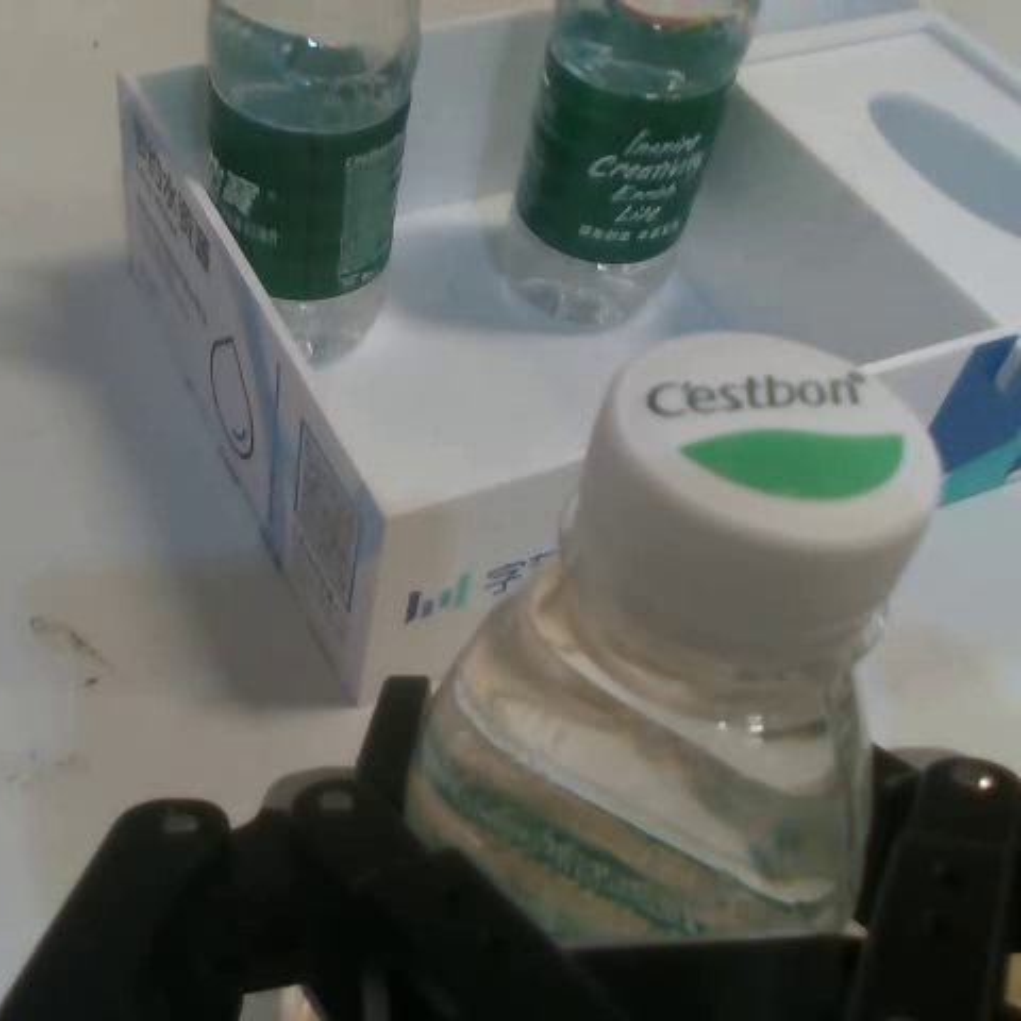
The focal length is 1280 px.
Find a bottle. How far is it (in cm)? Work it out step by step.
Location: (309, 96)
Endpoints: (211, 180), (398, 180)
Size in pixels = 398 − 211 = 187 px
Real size ≈ 5.5 cm
Distance = focal length × real size ÷ size in pixels = 1280 × 5.5 ÷ 187 = 37.6 cm
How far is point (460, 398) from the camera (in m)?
0.427
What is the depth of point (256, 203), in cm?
37.7
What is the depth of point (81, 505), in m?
0.383
